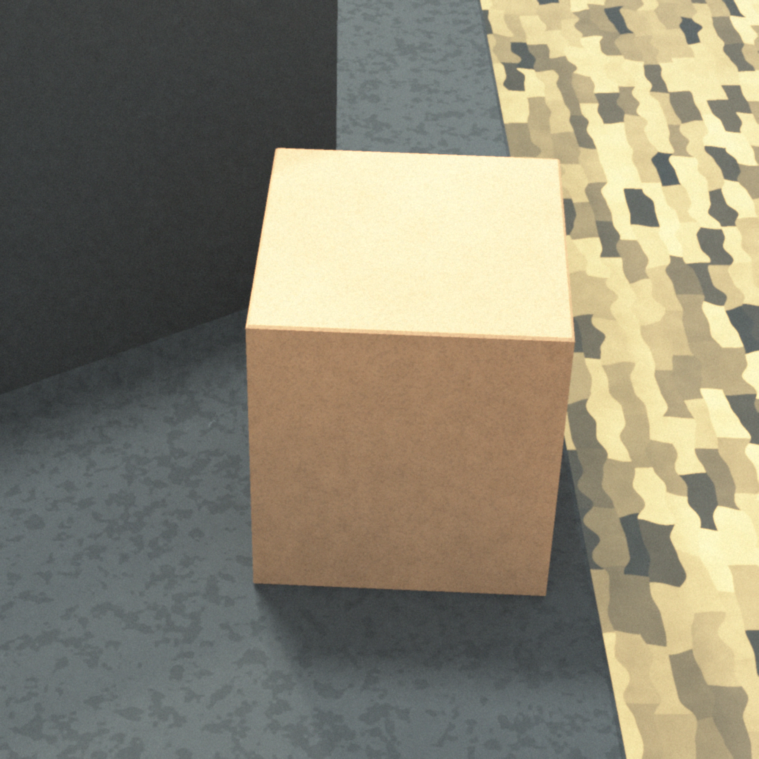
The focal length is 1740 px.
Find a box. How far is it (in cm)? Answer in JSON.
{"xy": [408, 371], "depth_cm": 48.6}
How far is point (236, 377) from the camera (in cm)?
62.1
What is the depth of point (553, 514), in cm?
51.6
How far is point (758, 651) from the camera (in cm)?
179.2
